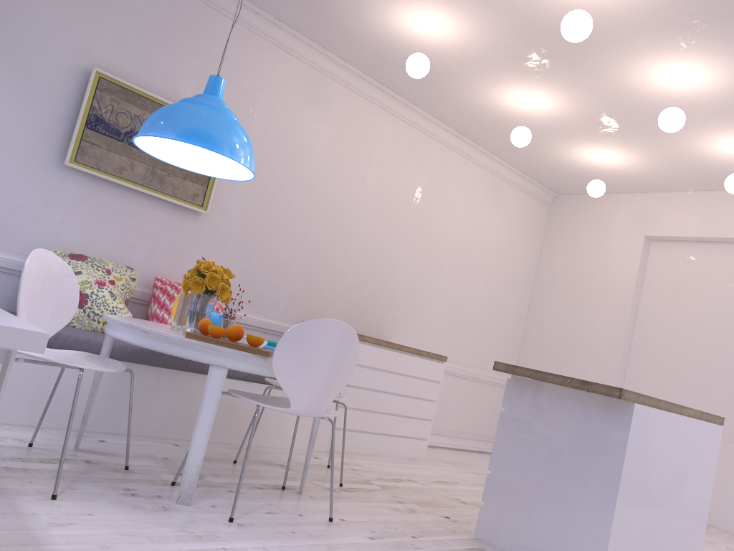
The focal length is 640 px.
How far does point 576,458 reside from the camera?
2804 millimetres

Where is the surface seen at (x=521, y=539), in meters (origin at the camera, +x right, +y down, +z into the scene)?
(0.70, 1.20, 2.90)

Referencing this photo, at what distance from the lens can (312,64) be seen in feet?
16.3

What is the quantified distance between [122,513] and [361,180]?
3645 millimetres

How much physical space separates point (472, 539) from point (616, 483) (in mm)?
748

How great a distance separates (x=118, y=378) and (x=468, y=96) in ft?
11.3

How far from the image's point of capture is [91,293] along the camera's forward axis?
3.56m

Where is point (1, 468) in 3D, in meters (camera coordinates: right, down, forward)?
(-1.38, 0.73, 2.39)

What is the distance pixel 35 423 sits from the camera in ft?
10.4

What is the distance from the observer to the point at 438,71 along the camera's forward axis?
4868 millimetres

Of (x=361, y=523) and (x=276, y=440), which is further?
(x=276, y=440)

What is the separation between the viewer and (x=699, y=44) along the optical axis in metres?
3.73

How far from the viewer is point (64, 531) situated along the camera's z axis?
1.95m

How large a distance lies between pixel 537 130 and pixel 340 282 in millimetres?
2170

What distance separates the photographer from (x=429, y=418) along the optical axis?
16.8 feet

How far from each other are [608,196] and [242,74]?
410 cm

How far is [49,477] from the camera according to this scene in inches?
95.6

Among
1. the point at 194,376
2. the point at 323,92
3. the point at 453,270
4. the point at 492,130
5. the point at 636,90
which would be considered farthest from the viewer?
the point at 453,270

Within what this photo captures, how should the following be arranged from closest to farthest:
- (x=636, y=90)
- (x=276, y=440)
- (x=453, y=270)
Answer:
(x=276, y=440)
(x=636, y=90)
(x=453, y=270)

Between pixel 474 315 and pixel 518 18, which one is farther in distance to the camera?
pixel 474 315

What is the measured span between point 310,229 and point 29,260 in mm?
2759

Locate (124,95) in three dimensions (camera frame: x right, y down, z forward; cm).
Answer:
(-152, -113, 399)

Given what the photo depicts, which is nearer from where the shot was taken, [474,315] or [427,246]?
[427,246]
